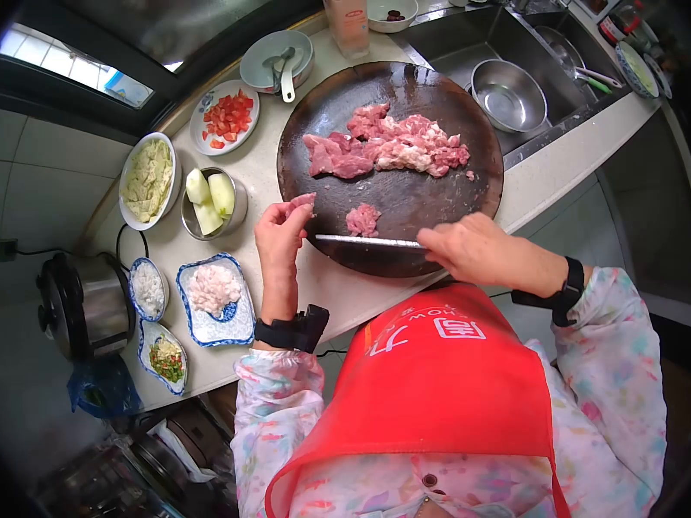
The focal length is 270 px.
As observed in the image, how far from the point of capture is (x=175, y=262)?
0.528 m

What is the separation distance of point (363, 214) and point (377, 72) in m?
0.277

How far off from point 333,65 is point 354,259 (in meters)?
0.414

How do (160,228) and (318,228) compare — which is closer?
(318,228)

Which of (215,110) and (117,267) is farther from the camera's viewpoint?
(117,267)

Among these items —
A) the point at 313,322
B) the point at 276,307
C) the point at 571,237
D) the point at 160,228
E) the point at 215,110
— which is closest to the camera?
the point at 276,307

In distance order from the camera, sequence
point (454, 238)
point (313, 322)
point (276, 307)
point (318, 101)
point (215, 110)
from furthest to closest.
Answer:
point (215, 110)
point (318, 101)
point (313, 322)
point (276, 307)
point (454, 238)

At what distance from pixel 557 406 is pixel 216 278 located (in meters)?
0.544

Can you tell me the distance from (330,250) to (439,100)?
322 millimetres

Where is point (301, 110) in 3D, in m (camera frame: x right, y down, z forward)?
(-0.079, -0.266, 0.416)

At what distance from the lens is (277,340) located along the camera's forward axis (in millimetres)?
304

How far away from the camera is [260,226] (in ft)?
1.093

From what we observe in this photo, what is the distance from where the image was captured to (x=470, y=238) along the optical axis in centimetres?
25.4

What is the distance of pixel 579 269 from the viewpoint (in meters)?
0.199

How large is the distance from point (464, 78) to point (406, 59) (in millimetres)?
337

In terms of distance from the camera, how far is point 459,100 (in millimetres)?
374

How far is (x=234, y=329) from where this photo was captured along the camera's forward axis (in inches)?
19.40

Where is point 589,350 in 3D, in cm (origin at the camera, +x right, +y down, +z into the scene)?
(27.2, 10.6, 18.7)

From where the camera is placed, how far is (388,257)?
0.403 metres

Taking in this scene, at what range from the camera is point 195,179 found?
1.372ft

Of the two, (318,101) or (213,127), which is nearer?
(318,101)

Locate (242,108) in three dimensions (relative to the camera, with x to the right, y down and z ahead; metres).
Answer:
(-0.213, -0.305, 0.448)

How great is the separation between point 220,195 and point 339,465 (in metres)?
0.459
